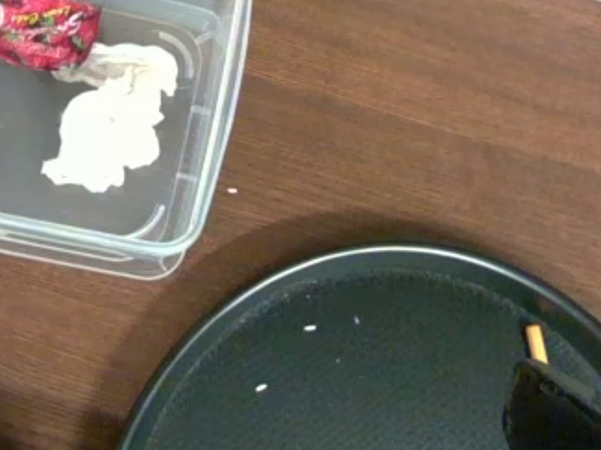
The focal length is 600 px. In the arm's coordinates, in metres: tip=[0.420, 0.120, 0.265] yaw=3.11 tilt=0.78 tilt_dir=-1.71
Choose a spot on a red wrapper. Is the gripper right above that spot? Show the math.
Red wrapper: pixel (36, 30)
Going straight down, the gripper lands at: (170, 383)
Gap right in the image ≈ -0.092 m
Gap up in the image ≈ 0.211 m
Image right, in the arm's axes = (cos(yaw), sin(yaw)) = (cos(3.11), sin(3.11)) = (-1.000, 0.032)
Image up, in the arm's axes = (-sin(yaw), cos(yaw)) = (-0.032, -1.000)
Move = gap right × image right + gap up × image up = -0.092 × (-1.000, 0.032) + 0.211 × (-0.032, -1.000) = (0.085, -0.214) m
Goal = tip + move = (0.420, 0.120) + (0.085, -0.214) = (0.505, -0.094) m
Length of the move = √(0.085² + (-0.214)²) = 0.230 m
Lined up (within 0.02 m)? 0.230 ≥ 0.02, so no
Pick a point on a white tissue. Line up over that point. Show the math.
White tissue: pixel (113, 115)
Going straight down, the gripper lands at: (170, 383)
Gap right in the image ≈ -0.039 m
Gap up in the image ≈ 0.153 m
Image right, in the arm's axes = (cos(yaw), sin(yaw)) = (cos(3.11), sin(3.11)) = (-1.000, 0.032)
Image up, in the arm's axes = (-sin(yaw), cos(yaw)) = (-0.032, -1.000)
Move = gap right × image right + gap up × image up = -0.039 × (-1.000, 0.032) + 0.153 × (-0.032, -1.000) = (0.034, -0.154) m
Goal = tip + move = (0.420, 0.120) + (0.034, -0.154) = (0.454, -0.034) m
Length of the move = √(0.034² + (-0.154)²) = 0.158 m
Already lined up (within 0.02 m)? 0.158 ≥ 0.02, so no
